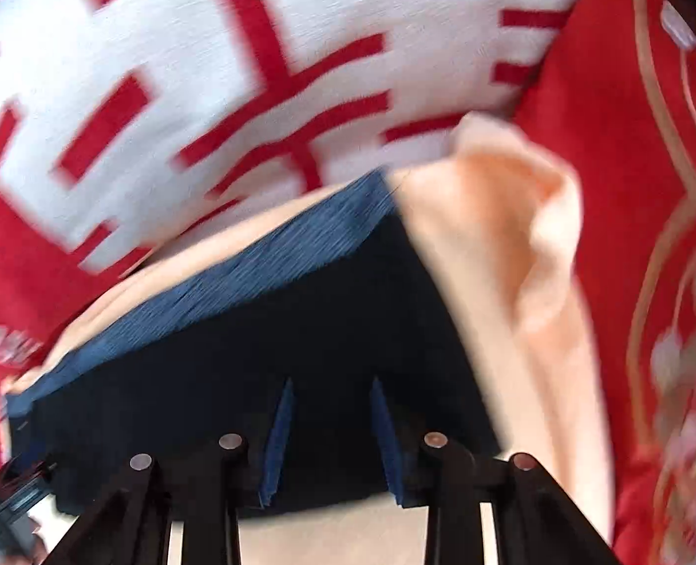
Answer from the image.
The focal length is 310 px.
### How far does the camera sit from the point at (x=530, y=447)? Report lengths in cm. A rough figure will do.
~9 centimeters

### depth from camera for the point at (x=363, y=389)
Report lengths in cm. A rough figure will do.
~11 centimeters

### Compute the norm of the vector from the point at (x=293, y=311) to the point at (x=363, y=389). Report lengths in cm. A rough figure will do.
~4 centimeters

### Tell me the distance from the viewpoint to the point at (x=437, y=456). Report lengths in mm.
~67 millimeters

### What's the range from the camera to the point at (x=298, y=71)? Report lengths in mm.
~108 millimeters

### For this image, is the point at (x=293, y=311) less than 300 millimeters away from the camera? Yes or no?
Yes

